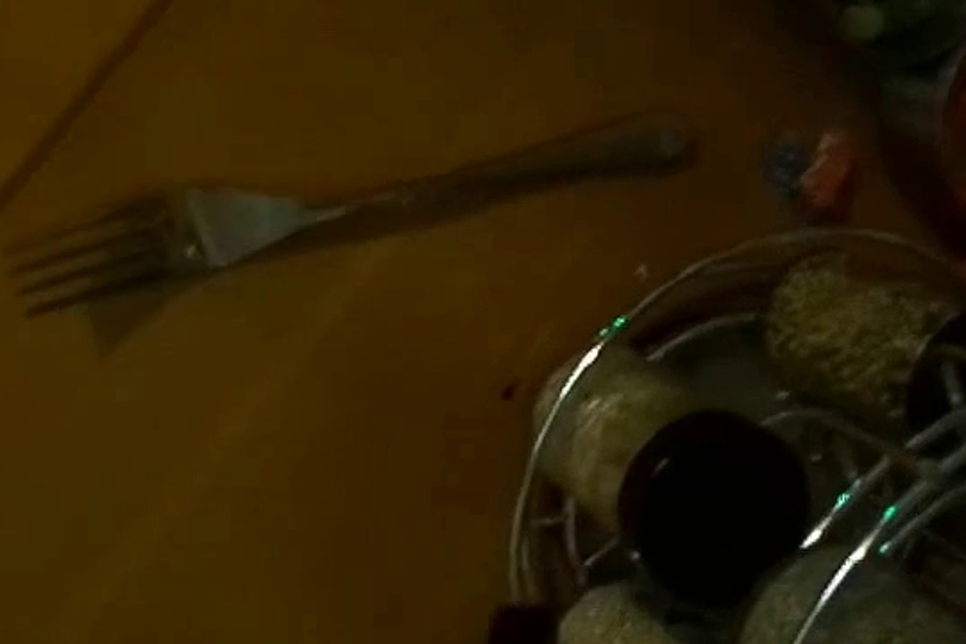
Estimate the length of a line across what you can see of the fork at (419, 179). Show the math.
Actual size ≈ 18.1 cm
Edge pixels: (11, 273), (681, 120)
Size in the image = √((681 − 11)² + (273 − 120)²) = 687 px
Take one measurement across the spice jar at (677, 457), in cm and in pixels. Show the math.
Actual size ≈ 3.8 cm
Edge pixels: (608, 530), (723, 410)
Size in the image = √((723 − 608)² + (530 − 410)²) = 166 px
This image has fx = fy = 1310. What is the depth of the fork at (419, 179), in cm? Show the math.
Depth = focal length × actual size / size in the image = 1310 × 18.1 / 687 = 34.5 cm
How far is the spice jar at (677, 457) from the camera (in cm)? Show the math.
Depth = focal length × actual size / size in the image = 1310 × 3.8 / 166 = 30.0 cm
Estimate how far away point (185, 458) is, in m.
0.351
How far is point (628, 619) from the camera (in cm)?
33.9
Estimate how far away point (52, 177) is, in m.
0.311
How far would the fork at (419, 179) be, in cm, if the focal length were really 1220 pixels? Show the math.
Depth = focal length × actual size / size in the image = 1220 × 18.1 / 687 = 32.1 cm
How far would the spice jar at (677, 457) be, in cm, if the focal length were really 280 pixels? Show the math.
Depth = focal length × actual size / size in the image = 280 × 3.8 / 166 = 6.4 cm
